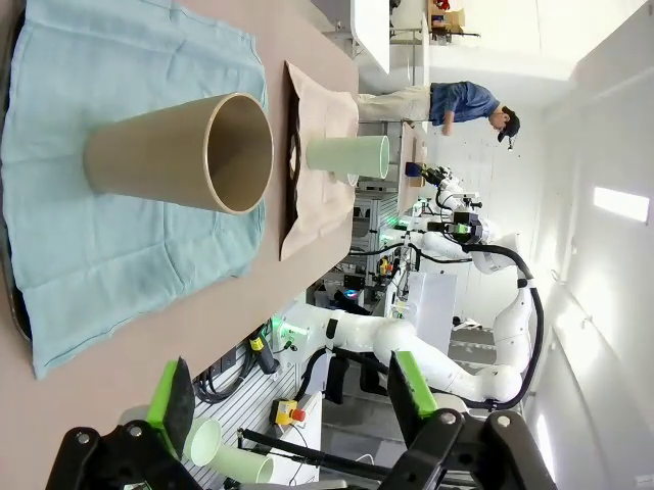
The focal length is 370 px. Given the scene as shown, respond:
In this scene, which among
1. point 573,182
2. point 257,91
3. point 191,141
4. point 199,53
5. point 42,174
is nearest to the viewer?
point 191,141

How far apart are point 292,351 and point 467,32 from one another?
4007mm

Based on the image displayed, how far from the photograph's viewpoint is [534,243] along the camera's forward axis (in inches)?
162.22

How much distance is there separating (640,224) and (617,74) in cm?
150.2

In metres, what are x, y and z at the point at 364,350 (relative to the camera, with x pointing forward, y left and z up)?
(1.043, -0.131, -0.284)

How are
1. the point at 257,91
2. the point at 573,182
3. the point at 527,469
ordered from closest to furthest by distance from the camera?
the point at 527,469 < the point at 257,91 < the point at 573,182

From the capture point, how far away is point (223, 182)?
0.968 ft

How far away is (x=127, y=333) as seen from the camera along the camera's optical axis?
365 mm

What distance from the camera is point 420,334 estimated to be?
8.512 ft

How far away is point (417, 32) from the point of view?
3310 mm

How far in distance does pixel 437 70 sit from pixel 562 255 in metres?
2.55

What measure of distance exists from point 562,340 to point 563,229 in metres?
1.35

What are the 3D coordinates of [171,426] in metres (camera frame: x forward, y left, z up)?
(0.100, 0.046, -0.054)

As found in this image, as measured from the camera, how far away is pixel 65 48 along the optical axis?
22.7 cm

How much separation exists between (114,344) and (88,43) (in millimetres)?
303

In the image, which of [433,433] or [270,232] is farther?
[270,232]

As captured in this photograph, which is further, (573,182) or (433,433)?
(573,182)

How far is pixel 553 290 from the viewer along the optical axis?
382.2 centimetres

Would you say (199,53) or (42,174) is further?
(199,53)

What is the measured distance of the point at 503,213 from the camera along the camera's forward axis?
4.20 meters

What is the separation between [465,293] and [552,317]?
44.65 inches

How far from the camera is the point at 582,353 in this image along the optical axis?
2.83 m

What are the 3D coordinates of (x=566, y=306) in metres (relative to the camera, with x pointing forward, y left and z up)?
(3.397, -2.700, -0.589)
